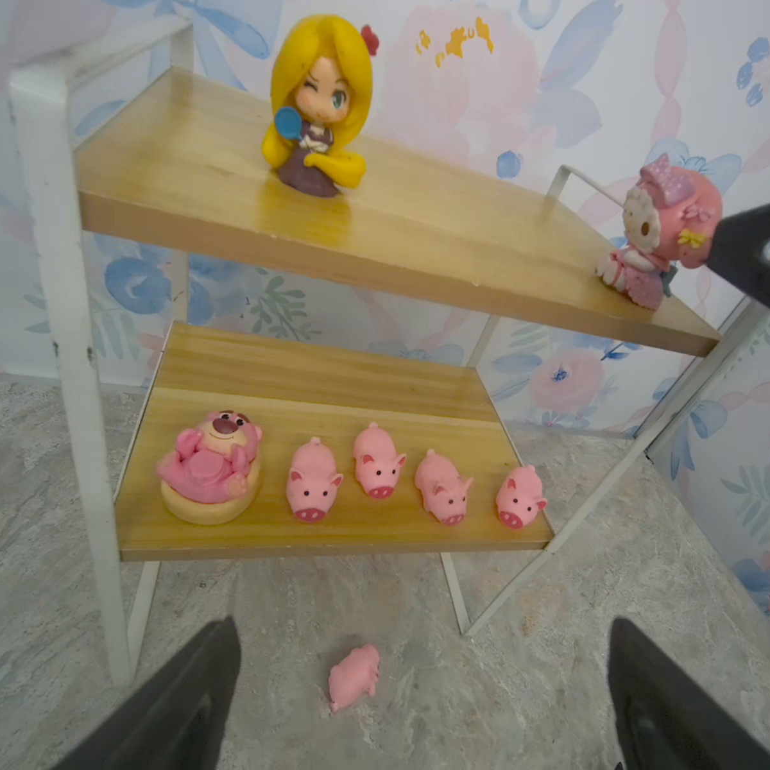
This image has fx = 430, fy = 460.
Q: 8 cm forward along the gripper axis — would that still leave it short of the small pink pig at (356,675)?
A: yes
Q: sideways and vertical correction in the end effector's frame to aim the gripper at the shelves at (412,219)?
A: left: 0.4 cm, then up: 6.4 cm
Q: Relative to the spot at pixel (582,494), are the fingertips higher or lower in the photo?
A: lower
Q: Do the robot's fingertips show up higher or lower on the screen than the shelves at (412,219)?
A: lower
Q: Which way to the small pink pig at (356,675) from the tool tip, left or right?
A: left
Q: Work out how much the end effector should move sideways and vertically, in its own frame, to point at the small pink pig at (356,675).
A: left: 5.0 cm, then down: 25.2 cm
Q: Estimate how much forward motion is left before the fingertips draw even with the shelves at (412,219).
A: 15.2 cm
